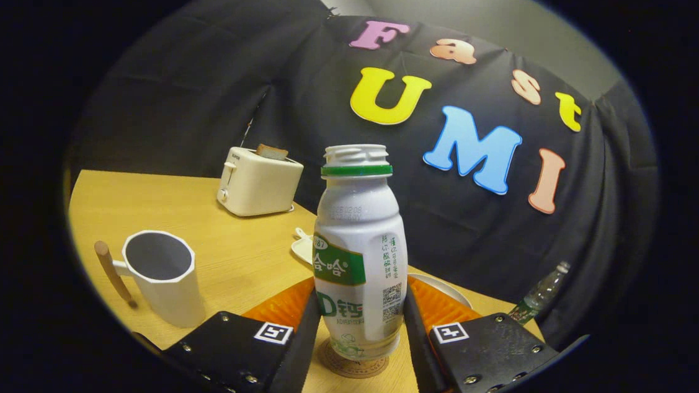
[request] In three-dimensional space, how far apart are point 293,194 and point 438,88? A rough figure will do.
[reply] approximately 0.74 metres
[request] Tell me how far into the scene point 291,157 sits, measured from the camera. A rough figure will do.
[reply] approximately 0.90 metres
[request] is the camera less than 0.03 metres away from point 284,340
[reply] no
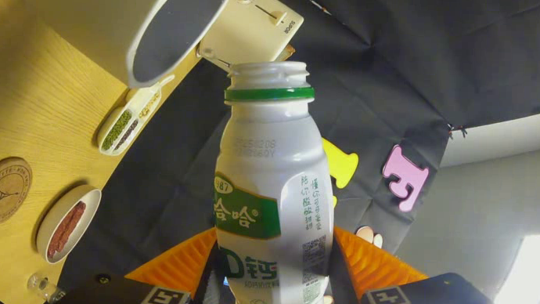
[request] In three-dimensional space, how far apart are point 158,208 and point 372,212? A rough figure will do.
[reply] approximately 0.88 metres
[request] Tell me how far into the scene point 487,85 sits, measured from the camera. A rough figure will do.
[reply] approximately 0.85 metres
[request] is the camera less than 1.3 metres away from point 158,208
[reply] yes
